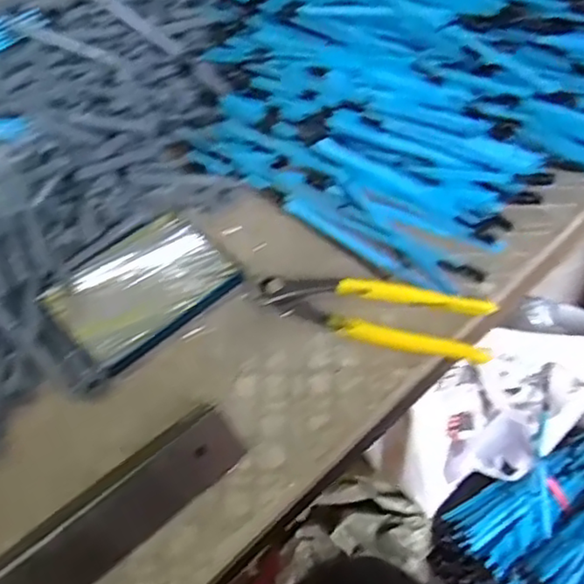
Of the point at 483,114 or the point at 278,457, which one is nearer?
the point at 278,457

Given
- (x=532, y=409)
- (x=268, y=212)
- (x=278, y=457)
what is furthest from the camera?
(x=532, y=409)

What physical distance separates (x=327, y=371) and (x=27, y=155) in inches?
11.78

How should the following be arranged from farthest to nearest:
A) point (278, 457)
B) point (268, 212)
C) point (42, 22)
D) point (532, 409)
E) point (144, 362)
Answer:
1. point (532, 409)
2. point (42, 22)
3. point (268, 212)
4. point (144, 362)
5. point (278, 457)

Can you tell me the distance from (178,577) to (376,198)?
0.989 feet

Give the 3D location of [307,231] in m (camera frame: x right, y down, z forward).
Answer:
(0.012, -0.048, 0.514)

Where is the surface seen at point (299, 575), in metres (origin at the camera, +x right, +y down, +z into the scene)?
(0.011, 0.428, 0.970)

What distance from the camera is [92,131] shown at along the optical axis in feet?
1.832

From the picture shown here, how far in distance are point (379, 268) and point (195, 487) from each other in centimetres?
20.4

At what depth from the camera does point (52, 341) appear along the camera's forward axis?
442 mm

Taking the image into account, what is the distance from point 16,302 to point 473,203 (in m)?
0.346

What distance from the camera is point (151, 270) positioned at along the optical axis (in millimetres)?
490

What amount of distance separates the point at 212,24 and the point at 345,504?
0.680m

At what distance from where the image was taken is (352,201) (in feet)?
1.651

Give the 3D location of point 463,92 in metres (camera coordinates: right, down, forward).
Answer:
(0.138, -0.161, 0.519)

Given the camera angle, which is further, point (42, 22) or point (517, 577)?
point (517, 577)

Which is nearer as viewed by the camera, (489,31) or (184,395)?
(184,395)

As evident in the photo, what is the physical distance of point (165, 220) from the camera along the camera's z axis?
52.8cm

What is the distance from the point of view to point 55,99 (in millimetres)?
575

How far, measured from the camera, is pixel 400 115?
0.532 metres

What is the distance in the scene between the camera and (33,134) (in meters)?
0.521

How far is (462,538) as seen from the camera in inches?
36.03

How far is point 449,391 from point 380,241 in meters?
0.411
